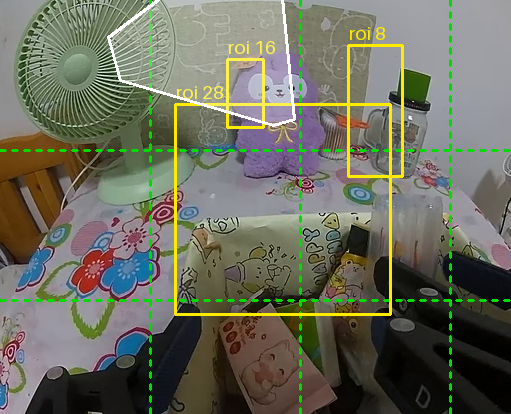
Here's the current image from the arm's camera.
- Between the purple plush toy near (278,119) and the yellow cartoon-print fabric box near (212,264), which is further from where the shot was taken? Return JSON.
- {"answer": "purple plush toy"}
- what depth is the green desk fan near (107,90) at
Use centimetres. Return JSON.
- {"answer_cm": 24.6}
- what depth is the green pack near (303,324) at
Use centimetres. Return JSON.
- {"answer_cm": 13.7}
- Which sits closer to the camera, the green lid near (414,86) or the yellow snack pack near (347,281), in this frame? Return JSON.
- {"answer": "yellow snack pack"}
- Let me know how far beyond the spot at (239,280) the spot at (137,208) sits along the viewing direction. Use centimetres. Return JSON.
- {"answer_cm": 16.3}
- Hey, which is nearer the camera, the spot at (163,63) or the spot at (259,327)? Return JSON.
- {"answer": "spot at (259,327)"}
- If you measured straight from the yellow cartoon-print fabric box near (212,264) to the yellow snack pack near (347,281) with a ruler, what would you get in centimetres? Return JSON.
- {"answer_cm": 8.7}
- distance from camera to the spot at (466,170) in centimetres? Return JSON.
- {"answer_cm": 56.9}
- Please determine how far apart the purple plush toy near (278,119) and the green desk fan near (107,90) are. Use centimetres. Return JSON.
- {"answer_cm": 23.7}
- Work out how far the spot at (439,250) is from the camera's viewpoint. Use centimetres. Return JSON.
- {"answer_cm": 17.4}
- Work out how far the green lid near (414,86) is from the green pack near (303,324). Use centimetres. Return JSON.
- {"answer_cm": 39.0}
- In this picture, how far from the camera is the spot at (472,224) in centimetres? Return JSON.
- {"answer_cm": 31.2}
